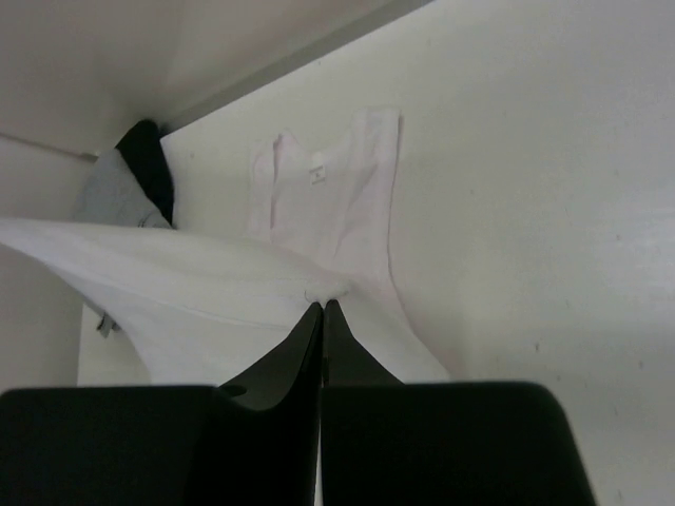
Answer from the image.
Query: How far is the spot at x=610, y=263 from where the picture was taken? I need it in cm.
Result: 23.6 centimetres
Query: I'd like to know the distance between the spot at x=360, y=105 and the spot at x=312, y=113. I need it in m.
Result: 0.056 metres
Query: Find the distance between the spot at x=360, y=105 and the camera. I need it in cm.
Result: 36.2 centimetres
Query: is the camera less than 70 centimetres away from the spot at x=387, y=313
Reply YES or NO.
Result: YES
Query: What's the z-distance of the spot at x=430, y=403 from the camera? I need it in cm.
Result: 3.3 centimetres
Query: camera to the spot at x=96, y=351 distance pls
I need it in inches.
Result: 24.7 inches
